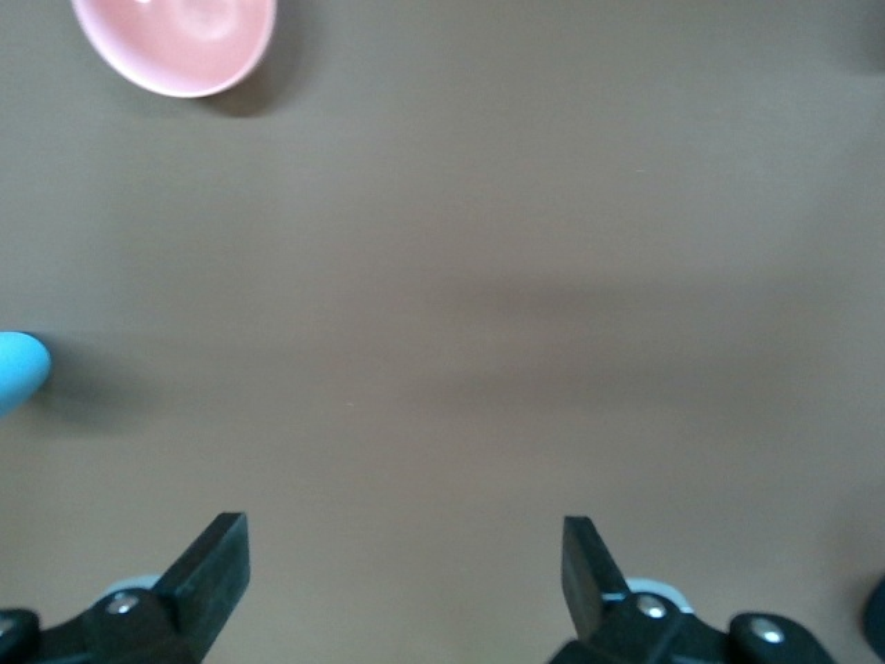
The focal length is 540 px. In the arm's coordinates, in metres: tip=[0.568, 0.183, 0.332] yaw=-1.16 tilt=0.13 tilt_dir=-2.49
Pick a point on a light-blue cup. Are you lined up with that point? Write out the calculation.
Light-blue cup: pixel (25, 363)
Going straight down, the gripper lands at: (418, 313)
Error right in the picture ~ -0.332 m
Error up in the picture ~ -0.028 m
Picture right, in the arm's axes = (cos(yaw), sin(yaw)) = (cos(-1.16), sin(-1.16)) = (0.399, -0.917)
Picture up, in the arm's axes = (-sin(yaw), cos(yaw)) = (0.917, 0.399)
Move = error right * picture right + error up * picture up = -0.332 * (0.399, -0.917) + (-0.028) * (0.917, 0.399) = (-0.158, 0.293) m
Target = tip + move = (0.568, 0.183) + (-0.158, 0.293) = (0.410, 0.476) m
Distance to move = sqrt((-0.158)**2 + 0.293**2) = 0.333 m
Lined up (within 0.02 m)? 0.333 >= 0.02, so no
